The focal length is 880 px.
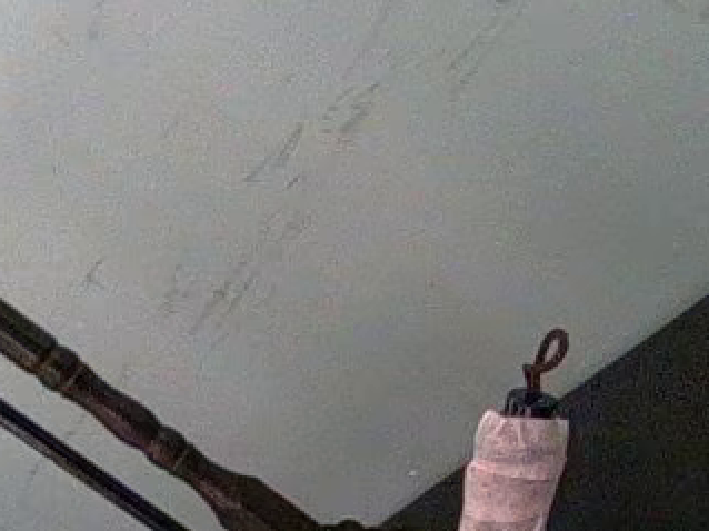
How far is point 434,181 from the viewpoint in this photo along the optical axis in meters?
0.394

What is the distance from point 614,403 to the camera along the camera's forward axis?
392 millimetres

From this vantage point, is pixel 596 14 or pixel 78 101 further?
pixel 78 101

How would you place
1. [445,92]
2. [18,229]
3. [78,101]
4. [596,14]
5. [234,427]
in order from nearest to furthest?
[596,14]
[445,92]
[78,101]
[18,229]
[234,427]

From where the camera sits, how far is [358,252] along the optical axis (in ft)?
1.379

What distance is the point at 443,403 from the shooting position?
0.457 meters

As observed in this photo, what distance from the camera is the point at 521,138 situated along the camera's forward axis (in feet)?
1.239

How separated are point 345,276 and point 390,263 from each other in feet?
0.077

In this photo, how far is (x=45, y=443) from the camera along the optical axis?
25.4 cm

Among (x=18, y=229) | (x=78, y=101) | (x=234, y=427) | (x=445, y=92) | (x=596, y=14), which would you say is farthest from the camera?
(x=234, y=427)

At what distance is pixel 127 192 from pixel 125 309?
73 millimetres

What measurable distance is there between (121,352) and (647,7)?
31.0 centimetres

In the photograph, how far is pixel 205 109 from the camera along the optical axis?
15.57 inches

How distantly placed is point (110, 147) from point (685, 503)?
11.42 inches

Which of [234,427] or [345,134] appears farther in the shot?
[234,427]

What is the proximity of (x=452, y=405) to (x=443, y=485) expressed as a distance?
52 mm

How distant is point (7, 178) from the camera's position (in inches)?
17.08

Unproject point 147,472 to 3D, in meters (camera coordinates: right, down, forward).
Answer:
(-0.130, 0.129, 0.531)

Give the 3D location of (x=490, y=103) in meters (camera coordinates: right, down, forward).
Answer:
(0.054, -0.065, 0.373)

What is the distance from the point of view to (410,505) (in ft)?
1.624

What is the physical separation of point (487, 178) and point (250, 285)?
13.0 centimetres

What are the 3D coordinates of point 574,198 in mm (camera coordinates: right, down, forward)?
(93, -27, 387)
